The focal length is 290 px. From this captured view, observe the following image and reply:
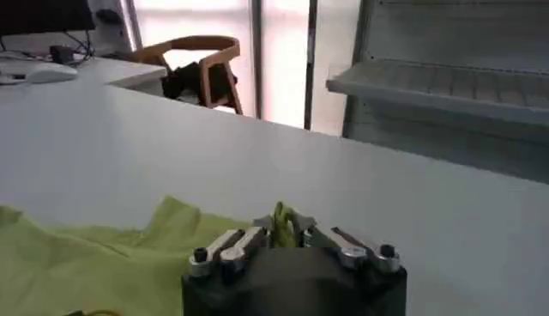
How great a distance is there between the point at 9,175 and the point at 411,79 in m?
0.99

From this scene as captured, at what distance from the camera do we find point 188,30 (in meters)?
1.96

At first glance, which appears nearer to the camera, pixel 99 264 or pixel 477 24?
pixel 99 264

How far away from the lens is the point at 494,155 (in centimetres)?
105.7

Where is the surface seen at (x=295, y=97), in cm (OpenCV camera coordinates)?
(10.5, -39.3, 170.0)

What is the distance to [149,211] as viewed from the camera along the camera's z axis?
0.27m

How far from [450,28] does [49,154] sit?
46.90 inches

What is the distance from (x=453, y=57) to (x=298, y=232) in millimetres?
1122

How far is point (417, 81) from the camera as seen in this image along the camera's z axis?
894 millimetres

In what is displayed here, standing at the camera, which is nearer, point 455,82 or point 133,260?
point 133,260

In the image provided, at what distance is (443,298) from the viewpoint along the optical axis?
18.6 cm

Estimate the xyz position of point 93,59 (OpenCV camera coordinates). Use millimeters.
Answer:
(-628, -353, 959)

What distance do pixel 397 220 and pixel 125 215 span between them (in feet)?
0.81

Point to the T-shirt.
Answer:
[103, 257]

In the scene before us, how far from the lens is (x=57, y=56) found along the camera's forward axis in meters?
0.84

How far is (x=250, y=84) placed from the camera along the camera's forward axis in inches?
72.81

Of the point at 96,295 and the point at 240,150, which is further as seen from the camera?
the point at 240,150

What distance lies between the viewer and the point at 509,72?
95.3 centimetres
